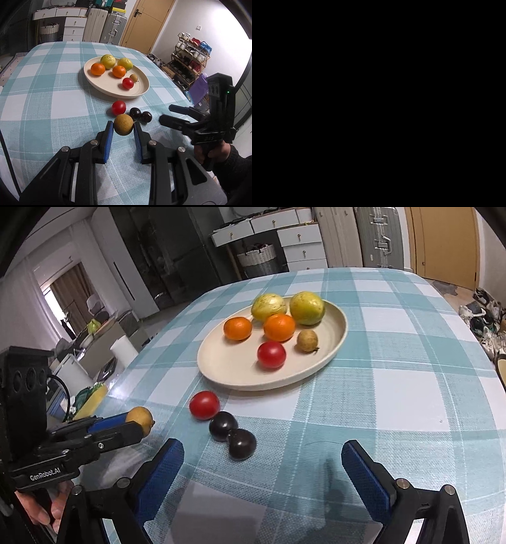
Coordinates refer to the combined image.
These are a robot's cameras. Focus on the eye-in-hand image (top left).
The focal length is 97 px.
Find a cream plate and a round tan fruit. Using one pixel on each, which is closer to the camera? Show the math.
Cream plate: at (141, 89), depth ≈ 27.5 cm
Round tan fruit: at (123, 127), depth ≈ 11.4 cm
Compare the depths: 11.4 < 27.5
Closer to the camera: round tan fruit
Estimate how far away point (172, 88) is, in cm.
39.1
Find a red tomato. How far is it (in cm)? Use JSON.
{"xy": [119, 107], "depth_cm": 18.2}
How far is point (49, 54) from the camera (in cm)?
26.5
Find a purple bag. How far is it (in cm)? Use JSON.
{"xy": [198, 88], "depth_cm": 116.5}
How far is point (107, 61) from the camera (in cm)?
26.9
